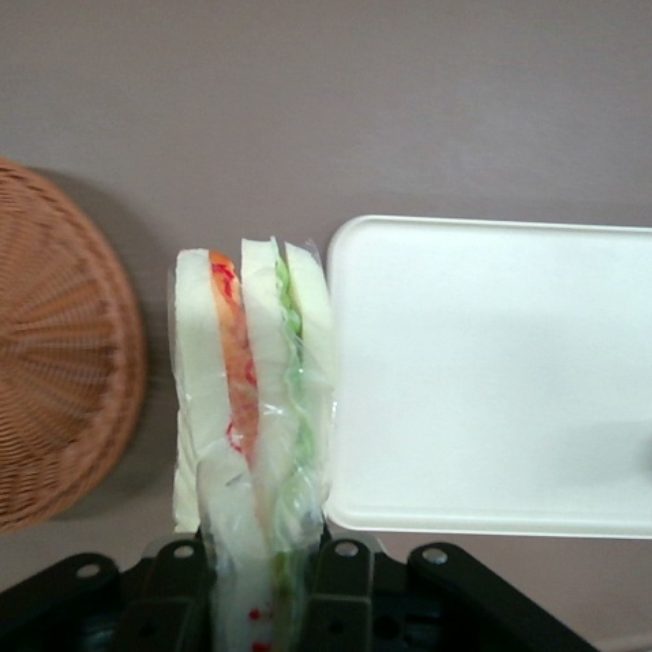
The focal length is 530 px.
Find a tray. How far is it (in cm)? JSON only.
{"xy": [547, 366], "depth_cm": 44.0}
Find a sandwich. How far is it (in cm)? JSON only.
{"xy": [248, 393], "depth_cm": 13.4}
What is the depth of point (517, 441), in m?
0.45
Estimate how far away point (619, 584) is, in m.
0.47
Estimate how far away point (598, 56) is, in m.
0.40
